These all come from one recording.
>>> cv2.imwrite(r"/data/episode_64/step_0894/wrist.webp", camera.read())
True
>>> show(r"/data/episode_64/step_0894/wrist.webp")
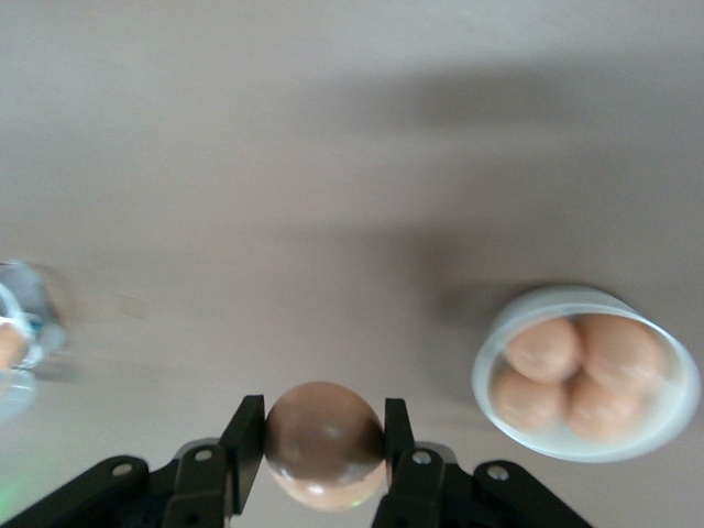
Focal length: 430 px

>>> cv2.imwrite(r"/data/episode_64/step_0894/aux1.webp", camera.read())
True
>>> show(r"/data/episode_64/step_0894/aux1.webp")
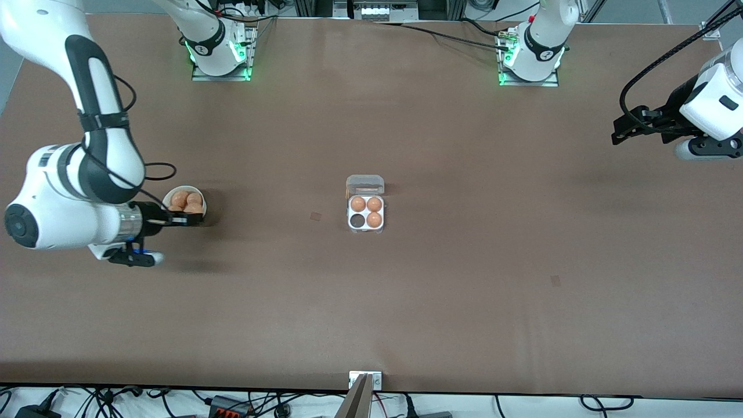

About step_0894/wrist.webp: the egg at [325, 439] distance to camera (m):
0.14
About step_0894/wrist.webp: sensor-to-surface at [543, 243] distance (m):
0.27
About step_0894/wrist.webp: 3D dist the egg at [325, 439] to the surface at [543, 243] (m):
0.20
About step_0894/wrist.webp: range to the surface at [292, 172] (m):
0.29
